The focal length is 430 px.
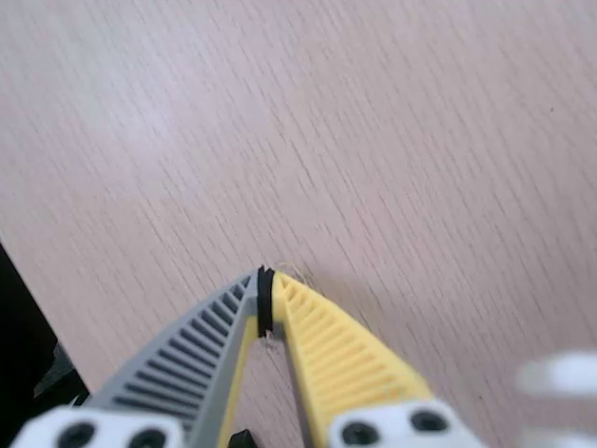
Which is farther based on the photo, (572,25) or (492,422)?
(492,422)

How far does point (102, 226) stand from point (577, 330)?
0.507ft

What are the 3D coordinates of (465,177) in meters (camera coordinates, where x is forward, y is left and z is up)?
(0.131, -0.050, 0.014)

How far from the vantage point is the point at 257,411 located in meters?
0.15

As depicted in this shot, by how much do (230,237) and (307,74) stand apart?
0.06 m

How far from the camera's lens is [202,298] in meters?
0.14

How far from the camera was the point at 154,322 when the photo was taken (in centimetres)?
14.7

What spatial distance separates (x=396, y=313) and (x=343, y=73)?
7.6 centimetres

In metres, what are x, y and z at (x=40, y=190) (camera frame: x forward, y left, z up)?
(0.143, 0.086, 0.011)

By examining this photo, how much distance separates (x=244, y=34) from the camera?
12.9 cm

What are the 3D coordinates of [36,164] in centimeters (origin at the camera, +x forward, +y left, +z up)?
(14.1, 8.6, 2.0)

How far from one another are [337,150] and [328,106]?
0.54 inches

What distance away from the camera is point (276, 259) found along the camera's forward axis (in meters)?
0.14

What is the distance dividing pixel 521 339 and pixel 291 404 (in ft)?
0.25

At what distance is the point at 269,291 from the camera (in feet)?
0.39

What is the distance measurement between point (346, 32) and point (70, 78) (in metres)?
0.09

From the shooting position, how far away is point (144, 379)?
84 millimetres

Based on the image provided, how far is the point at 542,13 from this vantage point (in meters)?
0.12

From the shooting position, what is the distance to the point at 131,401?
0.08 m
